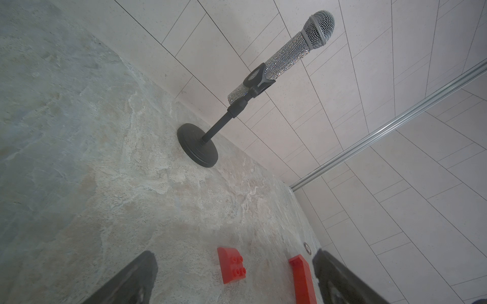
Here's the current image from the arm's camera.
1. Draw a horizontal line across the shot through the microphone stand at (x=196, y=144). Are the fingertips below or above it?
below
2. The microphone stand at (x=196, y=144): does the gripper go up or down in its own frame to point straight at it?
down
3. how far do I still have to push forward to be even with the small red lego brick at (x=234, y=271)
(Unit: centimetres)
approx. 8.1 centimetres
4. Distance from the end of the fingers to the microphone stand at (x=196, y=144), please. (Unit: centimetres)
approx. 28.7 centimetres
